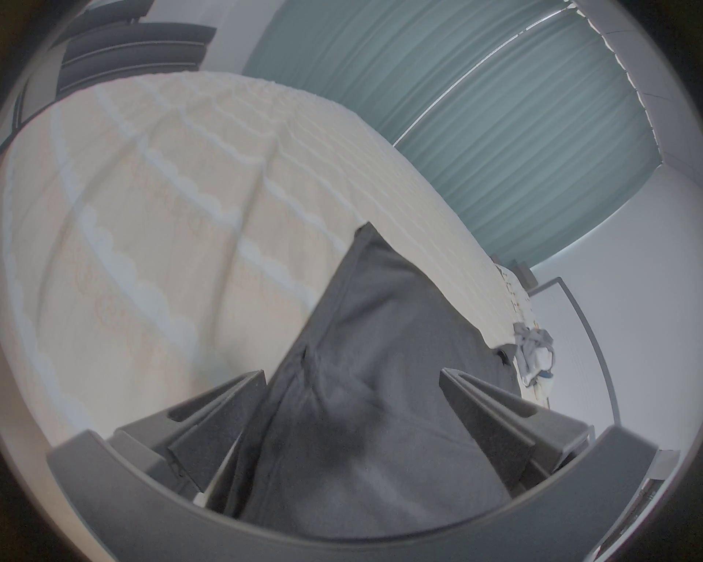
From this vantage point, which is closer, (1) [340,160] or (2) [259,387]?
(2) [259,387]

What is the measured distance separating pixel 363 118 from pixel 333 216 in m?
1.492

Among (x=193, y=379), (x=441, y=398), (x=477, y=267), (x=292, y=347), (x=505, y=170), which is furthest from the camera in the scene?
(x=505, y=170)

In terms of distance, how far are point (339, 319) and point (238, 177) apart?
15.9 cm

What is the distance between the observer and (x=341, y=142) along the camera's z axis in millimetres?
386

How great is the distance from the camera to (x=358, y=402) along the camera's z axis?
0.389 feet

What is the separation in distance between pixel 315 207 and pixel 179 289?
156 millimetres

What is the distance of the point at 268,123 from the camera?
23.6 cm

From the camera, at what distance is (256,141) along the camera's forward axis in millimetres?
193

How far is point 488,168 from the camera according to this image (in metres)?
1.114

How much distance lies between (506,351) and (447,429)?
35.6 centimetres

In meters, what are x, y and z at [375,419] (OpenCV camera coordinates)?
(0.018, 0.099, 0.118)

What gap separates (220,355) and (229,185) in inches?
5.45

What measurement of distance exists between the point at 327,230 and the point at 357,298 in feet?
0.258

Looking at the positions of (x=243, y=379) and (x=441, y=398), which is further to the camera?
(x=441, y=398)

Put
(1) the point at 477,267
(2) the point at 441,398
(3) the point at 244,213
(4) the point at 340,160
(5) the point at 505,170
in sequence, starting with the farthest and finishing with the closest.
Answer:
(5) the point at 505,170
(1) the point at 477,267
(4) the point at 340,160
(2) the point at 441,398
(3) the point at 244,213

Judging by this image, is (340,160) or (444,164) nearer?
(340,160)

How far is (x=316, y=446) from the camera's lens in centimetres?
8.9

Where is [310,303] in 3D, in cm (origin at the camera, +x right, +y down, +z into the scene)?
(-3.0, 1.6, 14.1)

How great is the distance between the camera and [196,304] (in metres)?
0.089

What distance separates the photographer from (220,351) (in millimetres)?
88

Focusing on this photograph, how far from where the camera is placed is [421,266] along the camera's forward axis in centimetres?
29.8

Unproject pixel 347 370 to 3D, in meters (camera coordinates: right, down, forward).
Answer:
(-0.002, 0.063, 0.127)
